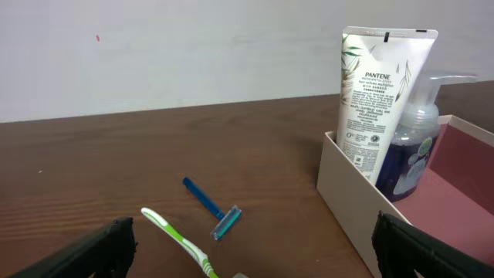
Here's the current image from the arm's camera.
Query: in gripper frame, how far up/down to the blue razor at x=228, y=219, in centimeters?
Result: The TCP, moving up or down in the tool frame to center on the blue razor at x=228, y=219, needs to go 14.8 centimeters down.
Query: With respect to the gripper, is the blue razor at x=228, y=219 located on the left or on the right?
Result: Going by the photo, left.
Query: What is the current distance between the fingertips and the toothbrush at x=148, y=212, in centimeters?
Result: About 25.4 centimeters.
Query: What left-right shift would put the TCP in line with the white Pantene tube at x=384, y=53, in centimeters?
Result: I'd say 12.3 centimeters right.
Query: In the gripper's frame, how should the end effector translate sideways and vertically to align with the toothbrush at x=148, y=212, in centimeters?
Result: It's 12.5 centimeters left and 14.5 centimeters down in the gripper's frame.
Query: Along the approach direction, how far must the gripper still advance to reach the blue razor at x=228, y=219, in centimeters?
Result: Around 15.8 centimeters to go.
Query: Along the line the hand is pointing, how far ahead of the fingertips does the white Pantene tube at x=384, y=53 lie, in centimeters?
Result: The white Pantene tube at x=384, y=53: 16.6 centimeters.
